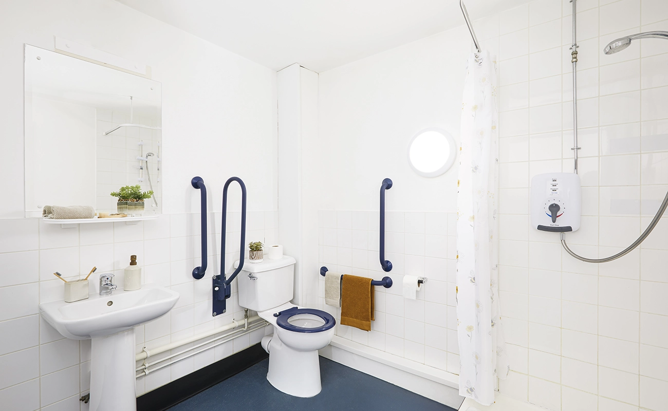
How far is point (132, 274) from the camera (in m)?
1.743
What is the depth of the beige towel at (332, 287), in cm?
244.1
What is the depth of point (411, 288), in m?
2.066
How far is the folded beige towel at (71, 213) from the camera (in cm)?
147.7
